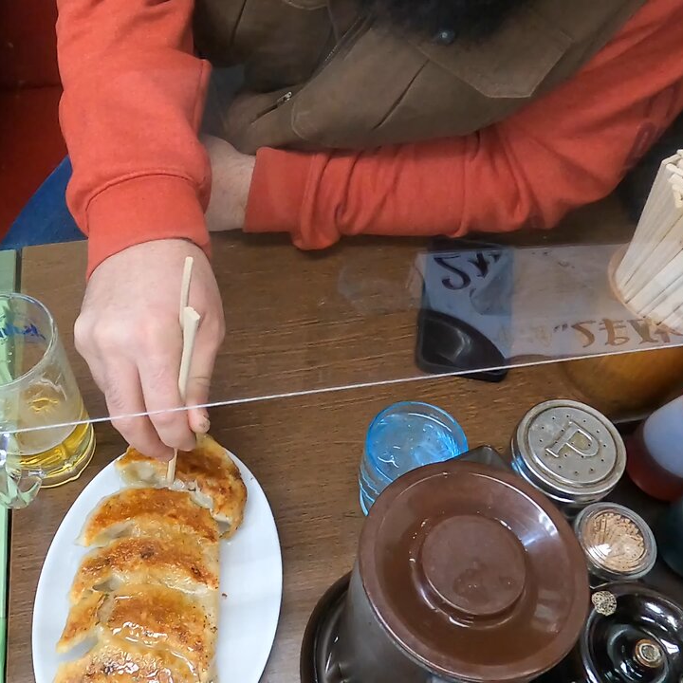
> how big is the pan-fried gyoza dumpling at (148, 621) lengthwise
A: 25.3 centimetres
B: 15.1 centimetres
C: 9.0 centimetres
C: 9.0 centimetres
